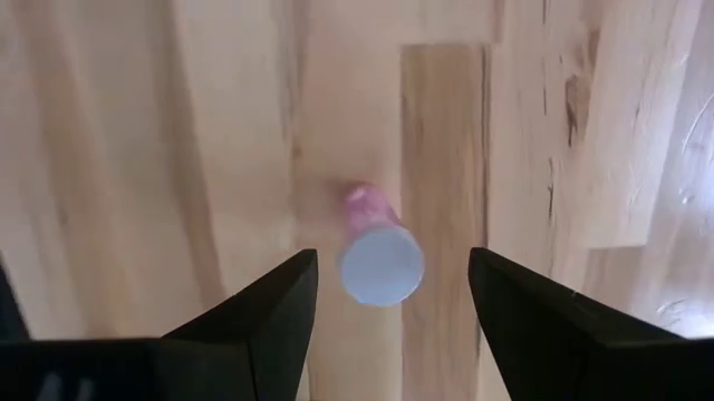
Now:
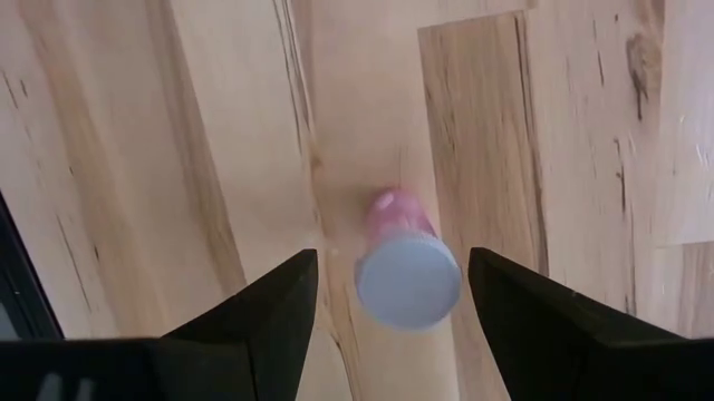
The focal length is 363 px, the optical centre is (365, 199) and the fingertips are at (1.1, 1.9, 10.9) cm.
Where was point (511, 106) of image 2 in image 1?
[471, 123]
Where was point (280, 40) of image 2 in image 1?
[277, 39]
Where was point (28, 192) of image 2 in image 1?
out of view
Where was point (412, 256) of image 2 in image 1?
[388, 245]
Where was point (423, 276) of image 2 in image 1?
[395, 262]
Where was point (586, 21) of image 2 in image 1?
[537, 60]
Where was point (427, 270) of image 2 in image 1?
[399, 257]
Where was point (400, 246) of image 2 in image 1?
[379, 236]
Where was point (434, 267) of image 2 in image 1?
[405, 257]
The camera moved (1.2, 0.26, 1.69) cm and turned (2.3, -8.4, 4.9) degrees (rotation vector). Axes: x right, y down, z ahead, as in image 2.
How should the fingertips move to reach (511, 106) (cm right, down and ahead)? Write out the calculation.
In image 1: (471, 123)
Lens distortion: small
With the camera's turn undone = (471, 123) rotated by (-2.3, 8.4, -4.9) degrees = (524, 123)
Disparity in y = 123 - 106 = 17 px
Pixels from centre = 123 - 199 = -76 px
Depth = (focal length * move down - pixels from centre * move ahead) / disparity = (363 * 0.26 - (-76) * 1.69) / 17 = (94.38 - (-128.44)) / 17 = 222.82 / 17 = 13.1 cm
Right of the camera = (x - centre x) * depth / focal length = (511 - 365) * 13.1 / 363 = 5.3 cm
Down from the camera = (y - centre y) * depth / focal length = (106 - 199) * 13.1 / 363 = -3.4 cm
Offset = (right, down, depth) - fingertips = (5.3, -3.4, 13.1) - (1.1, 1.9, 10.9) = (4.2, -5.3, 2.2) cm
Would closing now pinch that exact spot? no
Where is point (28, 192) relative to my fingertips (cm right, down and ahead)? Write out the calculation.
In image 1: out of view, so can't triangulate
Depth: about 15.3 cm
Right of the camera: about -14.4 cm
Down from the camera: about -0.3 cm
Offset = (right, down, depth) - fingertips = (-14.4, -0.3, 15.3) - (1.1, 1.9, 10.9) = (-15.5, -2.2, 4.4) cm
Would closing now pinch that exact spot? no
